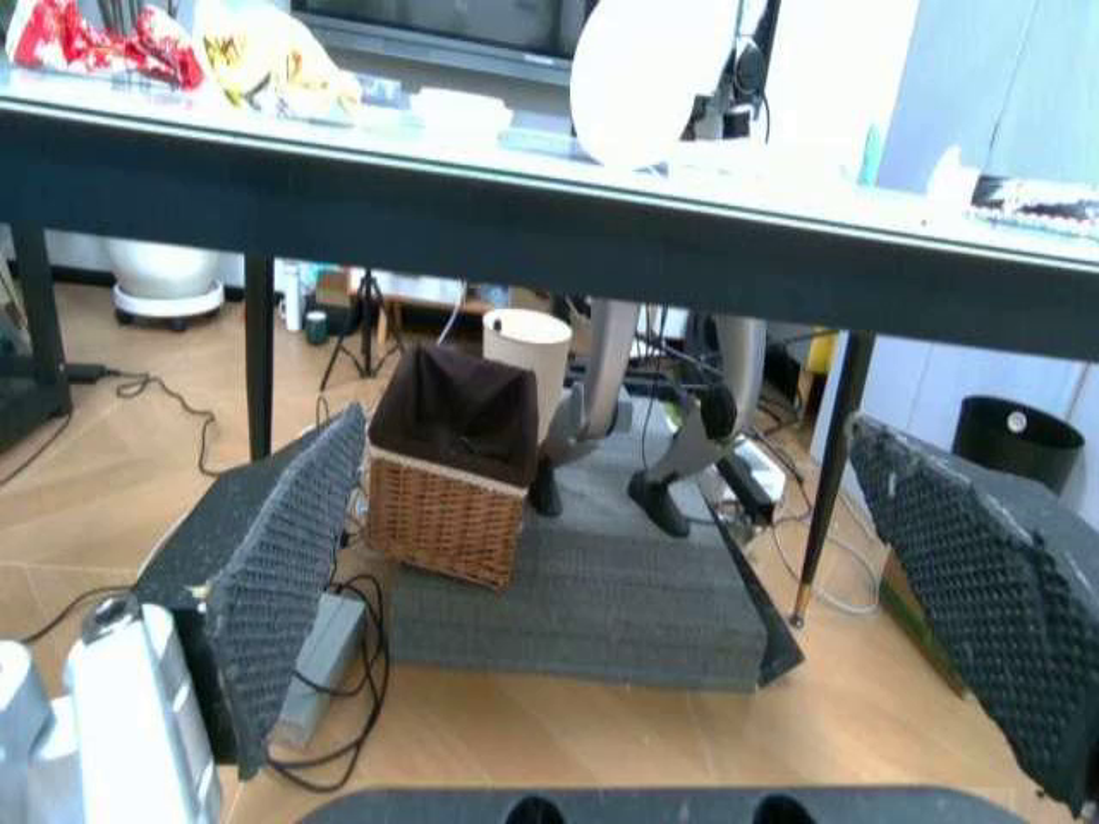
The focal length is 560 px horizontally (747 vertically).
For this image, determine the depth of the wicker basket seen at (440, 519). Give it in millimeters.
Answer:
I'd estimate 1068 mm.
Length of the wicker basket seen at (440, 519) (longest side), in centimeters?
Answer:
About 29 cm.
